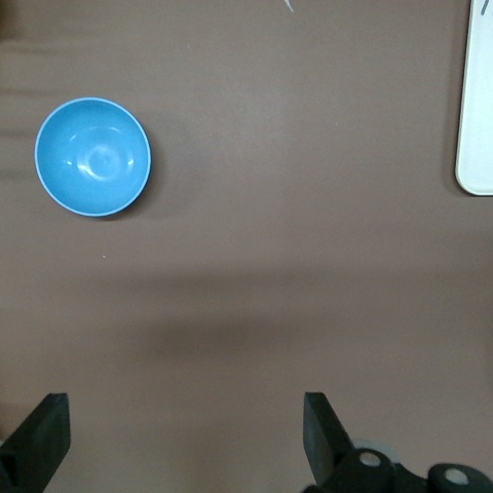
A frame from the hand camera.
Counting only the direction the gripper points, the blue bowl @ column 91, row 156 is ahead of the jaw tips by 346 millimetres.
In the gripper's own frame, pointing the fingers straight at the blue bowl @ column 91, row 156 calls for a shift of 142 millimetres left and 150 millimetres up.
